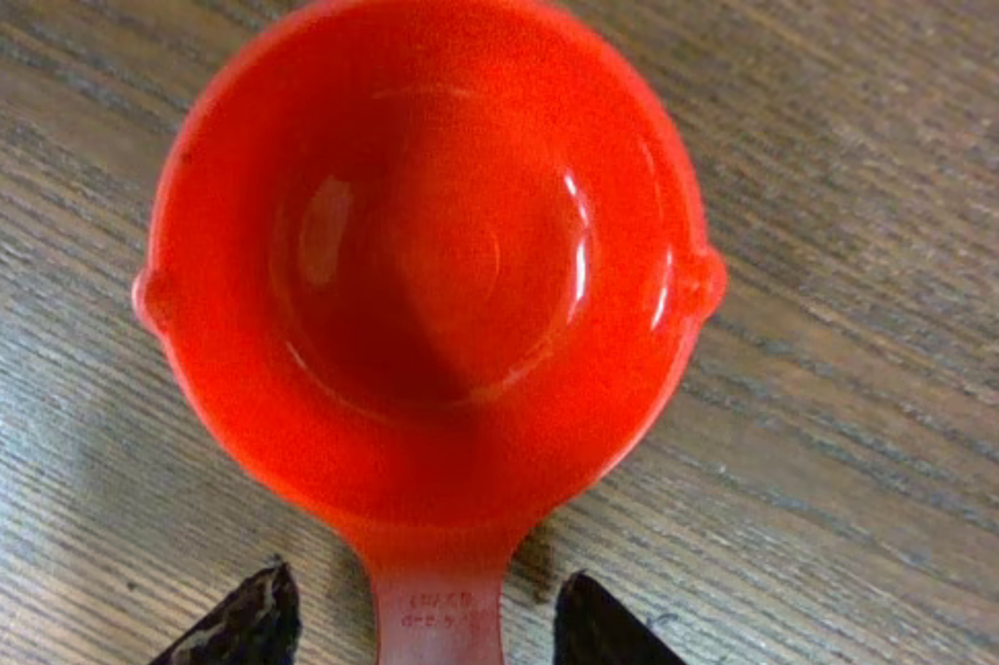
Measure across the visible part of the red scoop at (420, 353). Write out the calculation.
Actual size: about 5.8 cm
Endpoints: (152, 228), (628, 450)
Apparent size = sqrt((628 - 152)^2 + (450 - 228)^2) = 525 px
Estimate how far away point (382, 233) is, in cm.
9.6
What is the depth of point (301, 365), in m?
0.093
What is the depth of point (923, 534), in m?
0.105
